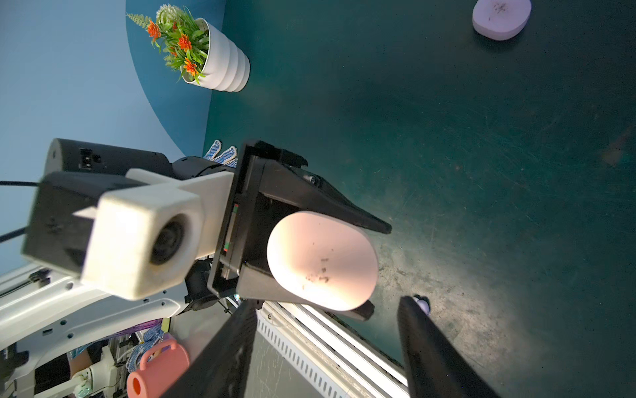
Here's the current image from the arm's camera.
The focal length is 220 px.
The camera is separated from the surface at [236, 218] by 147 millimetres.
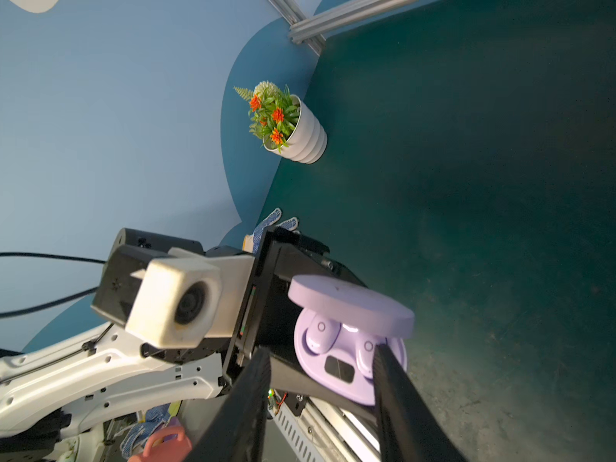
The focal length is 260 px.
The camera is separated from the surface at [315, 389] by 146 millimetres.
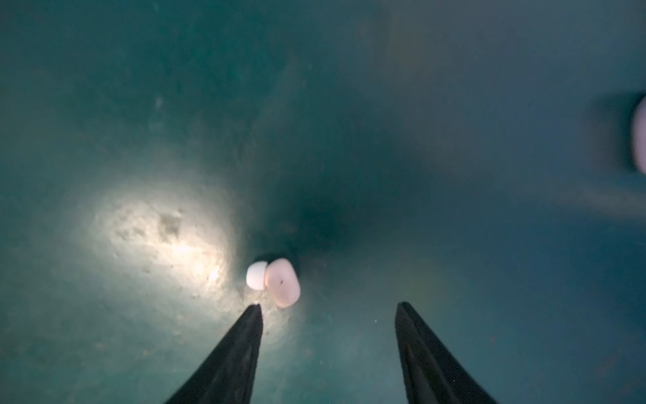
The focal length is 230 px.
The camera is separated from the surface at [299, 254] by 119 millimetres.
